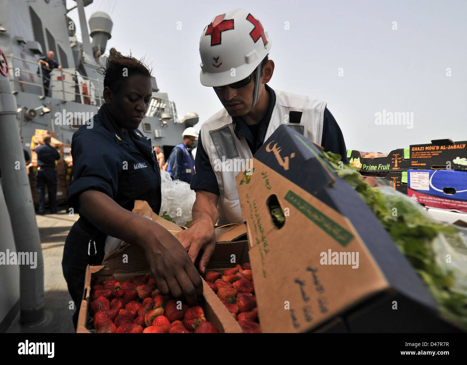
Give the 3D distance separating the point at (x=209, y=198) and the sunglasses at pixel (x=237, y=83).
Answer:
about 434mm
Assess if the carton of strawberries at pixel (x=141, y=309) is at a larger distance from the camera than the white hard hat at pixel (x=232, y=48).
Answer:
no
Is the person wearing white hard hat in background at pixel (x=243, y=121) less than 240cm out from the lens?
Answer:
yes
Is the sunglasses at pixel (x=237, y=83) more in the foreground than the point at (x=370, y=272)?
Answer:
no
